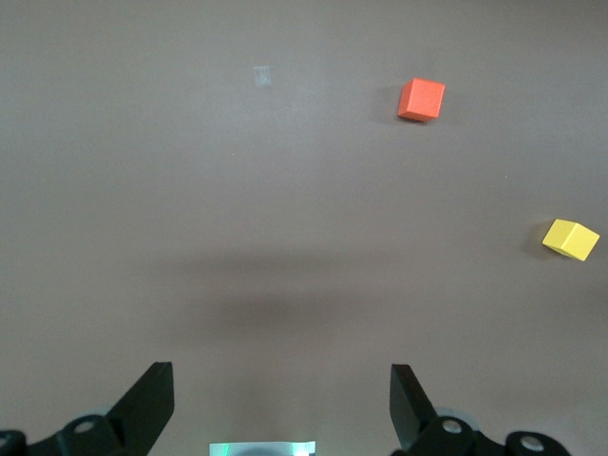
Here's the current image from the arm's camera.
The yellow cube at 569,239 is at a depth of 0.602 metres.
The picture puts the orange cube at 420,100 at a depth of 0.544 metres.
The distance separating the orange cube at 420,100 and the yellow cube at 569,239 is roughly 0.343 metres.
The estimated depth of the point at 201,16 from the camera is 0.545 metres.
